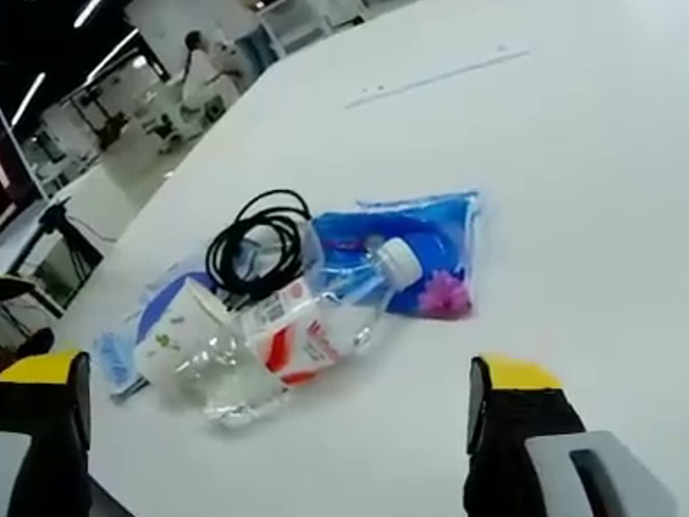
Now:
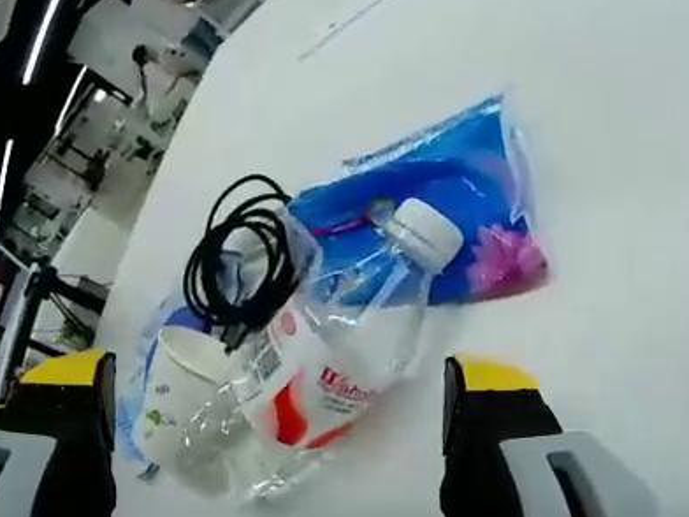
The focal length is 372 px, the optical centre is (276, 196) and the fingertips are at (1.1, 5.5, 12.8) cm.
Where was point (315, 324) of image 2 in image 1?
[314, 295]
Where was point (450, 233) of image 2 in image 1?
[415, 267]
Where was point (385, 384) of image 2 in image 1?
[345, 352]
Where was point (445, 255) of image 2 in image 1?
[407, 281]
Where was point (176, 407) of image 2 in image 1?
[184, 336]
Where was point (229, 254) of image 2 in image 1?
[249, 242]
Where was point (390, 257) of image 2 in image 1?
[372, 271]
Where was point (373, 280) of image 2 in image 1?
[355, 283]
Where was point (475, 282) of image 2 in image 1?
[421, 303]
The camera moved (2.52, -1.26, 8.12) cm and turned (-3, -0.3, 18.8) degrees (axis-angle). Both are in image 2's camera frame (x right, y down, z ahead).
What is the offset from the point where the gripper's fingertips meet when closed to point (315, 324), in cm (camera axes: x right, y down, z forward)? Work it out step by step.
In image 1: (314, 295)
Lens distortion: small
Corrected for the turn = (314, 295) rotated by (3, 0.3, -18.8) degrees = (342, 257)
Parallax in y = 257 − 324 = -67 px
Pixels from centre = 257 − 196 = 61 px
Depth = (focal length × move down − pixels from centre × move ahead) / parallax = (372 × (-1.26) − 61 × 8.12) / (-67) = (-468.72 − 495.32) / (-67) = -964.04 / (-67) = 14.4 cm
Right of the camera ≈ 1.6 cm
Down from the camera ≈ 5.2 cm
Offset = (right, down, depth) − fingertips = (1.6, 5.2, 14.4) − (1.1, 5.5, 12.8) = (0.5, -0.3, 1.6) cm
Is that point where the fingertips would close? no
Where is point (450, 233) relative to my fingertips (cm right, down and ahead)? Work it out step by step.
In image 1: (415, 267)
Lens distortion: noticeable, but triangulation still works here
Corrected for the turn = (415, 267) rotated by (3, 0.3, -18.8) degrees = (429, 199)
Parallax in y = 199 − 233 = -34 px
Pixels from centre = 199 − 196 = 3 px
Depth = (focal length × move down − pixels from centre × move ahead) / parallax = (372 × (-1.26) − 3 × 8.12) / (-34) = (-468.72 − 24.36) / (-34) = -493.08 / (-34) = 14.5 cm
Right of the camera ≈ 7.4 cm
Down from the camera ≈ 1.6 cm
Offset = (right, down, depth) − fingertips = (7.4, 1.6, 14.5) − (1.1, 5.5, 12.8) = (6.3, -3.9, 1.7) cm
Is that point where the fingertips would close? no
